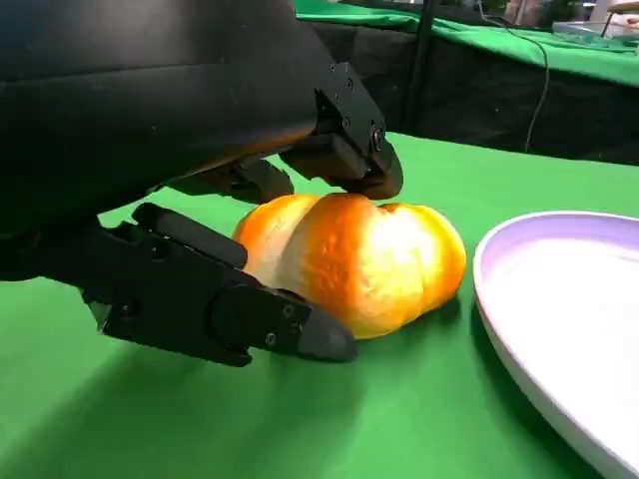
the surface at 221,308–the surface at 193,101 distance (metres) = 0.047
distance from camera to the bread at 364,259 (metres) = 0.129
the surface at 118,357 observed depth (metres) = 0.145
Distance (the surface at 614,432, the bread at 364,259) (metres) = 0.102
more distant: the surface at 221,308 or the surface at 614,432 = surface at 614,432
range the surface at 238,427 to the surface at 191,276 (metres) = 0.063
